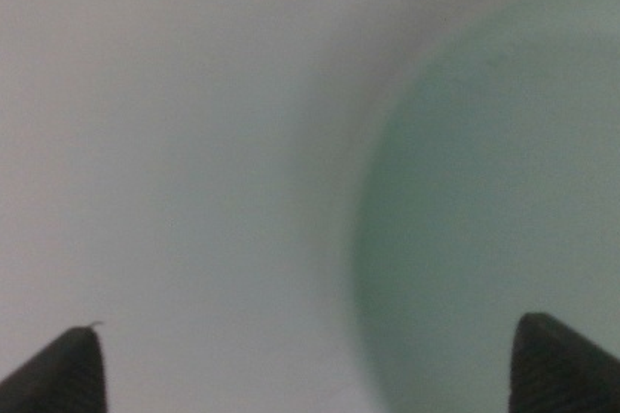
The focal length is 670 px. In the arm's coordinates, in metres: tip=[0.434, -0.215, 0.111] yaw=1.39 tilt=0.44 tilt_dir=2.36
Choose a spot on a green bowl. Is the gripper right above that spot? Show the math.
Green bowl: at (567, 170)
Where the gripper would land: (224, 304)
Error right in the picture ≈ 0.116 m
Error up in the picture ≈ 0.038 m
Picture right, in the arm's axes = (cos(yaw), sin(yaw)) = (cos(1.39), sin(1.39)) = (0.180, 0.984)
Picture up, in the arm's axes = (-sin(yaw), cos(yaw)) = (-0.984, 0.180)
Move = error right × picture right + error up × picture up = 0.116 × (0.180, 0.984) + 0.038 × (-0.984, 0.180) = (-0.017, 0.121) m
New position = tip + move = (0.434, -0.215) + (-0.017, 0.121) = (0.417, -0.094) m
Length of the move = √((-0.017)² + 0.121²) = 0.122 m
Lined up (within 0.02 m)? 0.122 ≥ 0.02, so no
